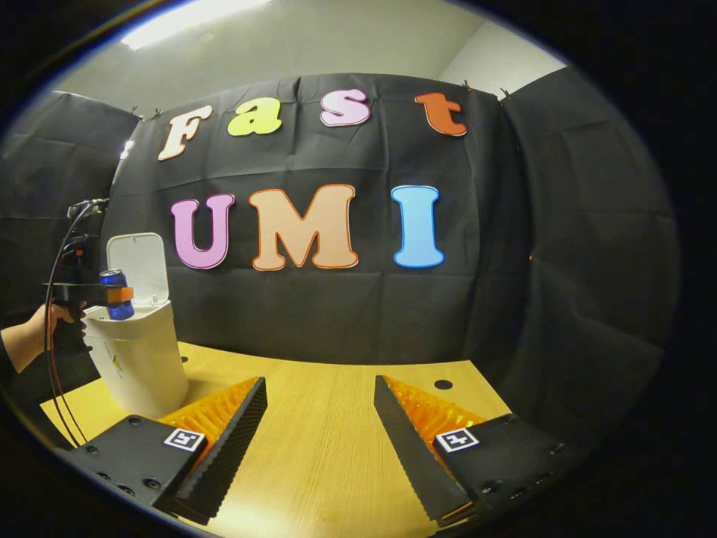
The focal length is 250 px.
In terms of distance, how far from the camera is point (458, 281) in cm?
79.3

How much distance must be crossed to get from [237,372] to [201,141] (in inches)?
41.03

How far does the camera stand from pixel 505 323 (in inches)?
31.83

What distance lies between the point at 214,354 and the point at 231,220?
53.8 centimetres

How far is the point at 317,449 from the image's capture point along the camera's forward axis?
12.78 inches

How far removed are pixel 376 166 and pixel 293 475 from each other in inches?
37.52

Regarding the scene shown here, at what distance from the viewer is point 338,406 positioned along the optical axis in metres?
0.48

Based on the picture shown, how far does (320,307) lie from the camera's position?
780 mm

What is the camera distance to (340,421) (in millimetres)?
423

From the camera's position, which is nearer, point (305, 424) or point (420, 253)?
point (305, 424)

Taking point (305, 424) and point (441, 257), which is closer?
point (305, 424)

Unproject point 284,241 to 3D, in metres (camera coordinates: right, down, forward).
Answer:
(-0.237, -0.105, 0.770)

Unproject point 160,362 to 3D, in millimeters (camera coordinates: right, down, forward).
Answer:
(-395, 209, 340)

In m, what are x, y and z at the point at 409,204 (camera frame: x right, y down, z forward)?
(0.175, -0.245, 0.788)

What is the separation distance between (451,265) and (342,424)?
24.84 inches

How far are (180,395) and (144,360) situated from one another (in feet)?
0.53

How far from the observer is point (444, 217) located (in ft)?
2.60

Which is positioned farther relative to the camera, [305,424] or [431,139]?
[431,139]

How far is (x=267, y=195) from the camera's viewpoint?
76.5 cm

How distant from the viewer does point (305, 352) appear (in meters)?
0.78

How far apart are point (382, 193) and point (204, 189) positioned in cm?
65.9
